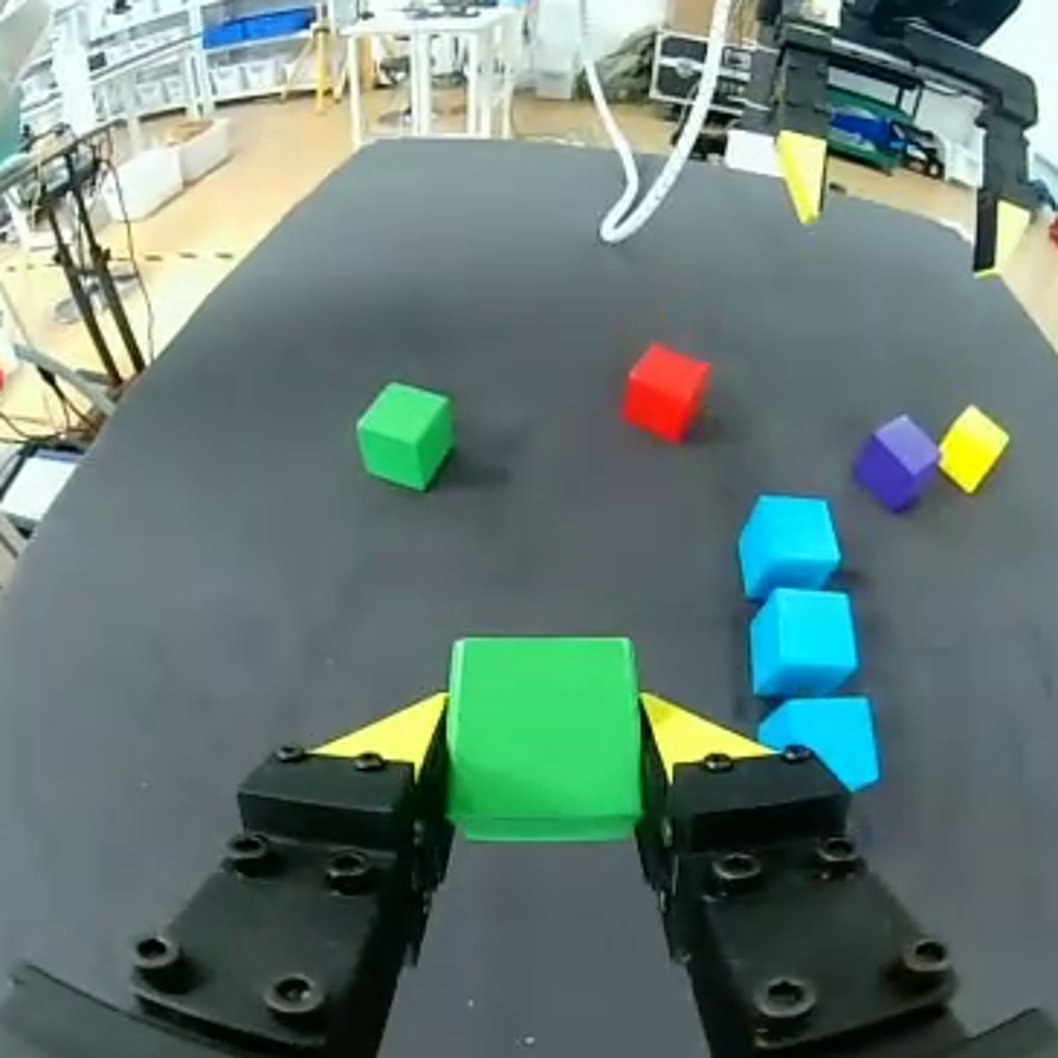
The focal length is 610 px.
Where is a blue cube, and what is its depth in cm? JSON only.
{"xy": [801, 639], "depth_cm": 19.2}
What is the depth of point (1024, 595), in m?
0.242
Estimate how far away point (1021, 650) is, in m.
0.222
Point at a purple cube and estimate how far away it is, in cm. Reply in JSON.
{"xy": [900, 459], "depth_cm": 25.8}
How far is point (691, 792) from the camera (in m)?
0.067
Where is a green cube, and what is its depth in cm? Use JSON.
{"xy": [543, 705], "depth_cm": 8.8}
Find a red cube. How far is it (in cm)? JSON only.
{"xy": [668, 386], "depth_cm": 27.5}
